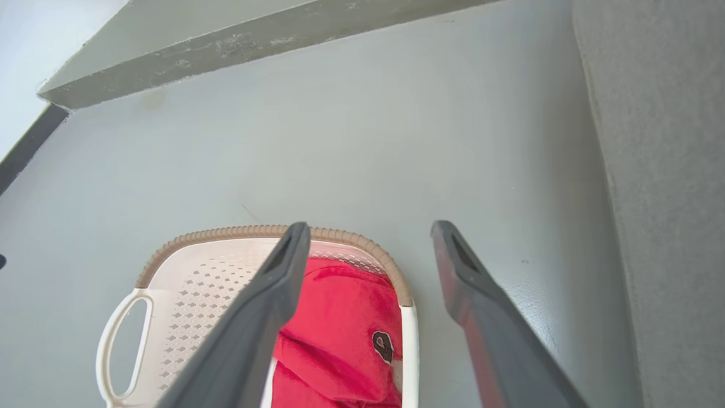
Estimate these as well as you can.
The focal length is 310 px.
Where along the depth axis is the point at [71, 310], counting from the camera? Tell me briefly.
52.6 centimetres or so.

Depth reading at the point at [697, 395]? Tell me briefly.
13.8 centimetres.

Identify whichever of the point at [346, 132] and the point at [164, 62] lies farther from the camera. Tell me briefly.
Looks like the point at [164, 62].

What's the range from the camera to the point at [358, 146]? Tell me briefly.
I'd estimate 43.6 centimetres.

